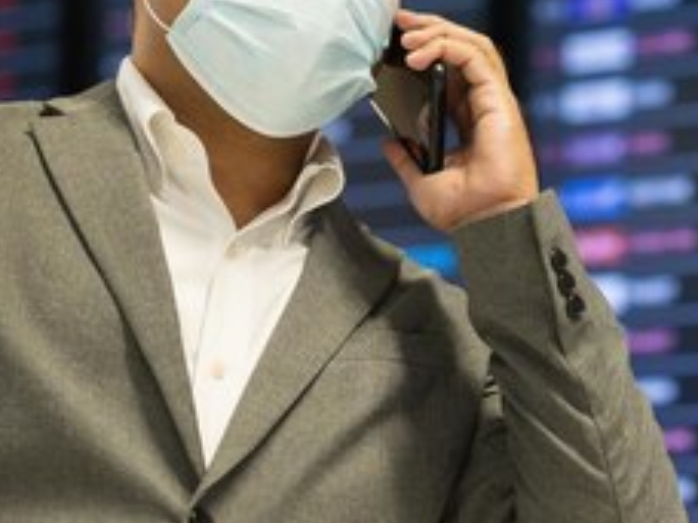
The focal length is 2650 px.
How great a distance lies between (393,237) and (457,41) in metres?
1.79

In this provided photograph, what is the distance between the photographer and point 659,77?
4.09 m

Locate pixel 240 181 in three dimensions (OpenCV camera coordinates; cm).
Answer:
(-10, -7, 250)

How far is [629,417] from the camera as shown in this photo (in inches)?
93.1

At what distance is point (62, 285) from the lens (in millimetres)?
2319

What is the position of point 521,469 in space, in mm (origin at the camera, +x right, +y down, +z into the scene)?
(154, 185, 2370)

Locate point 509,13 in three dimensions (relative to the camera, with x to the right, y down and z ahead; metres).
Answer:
(0.26, -0.40, 4.28)

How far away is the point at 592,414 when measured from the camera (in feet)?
7.65

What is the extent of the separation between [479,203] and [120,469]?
419 millimetres

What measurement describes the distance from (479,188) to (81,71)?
2.42 m

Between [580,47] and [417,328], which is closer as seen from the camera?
[417,328]

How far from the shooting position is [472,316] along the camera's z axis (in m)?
2.39

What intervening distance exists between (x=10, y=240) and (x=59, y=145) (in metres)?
0.13

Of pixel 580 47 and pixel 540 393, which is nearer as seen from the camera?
pixel 540 393

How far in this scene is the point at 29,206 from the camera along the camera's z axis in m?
2.36

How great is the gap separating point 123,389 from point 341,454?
22 cm

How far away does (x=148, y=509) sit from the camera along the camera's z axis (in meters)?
2.26

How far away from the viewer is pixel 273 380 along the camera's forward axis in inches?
92.5

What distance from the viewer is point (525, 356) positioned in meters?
2.36

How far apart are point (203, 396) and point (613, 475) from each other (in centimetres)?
37
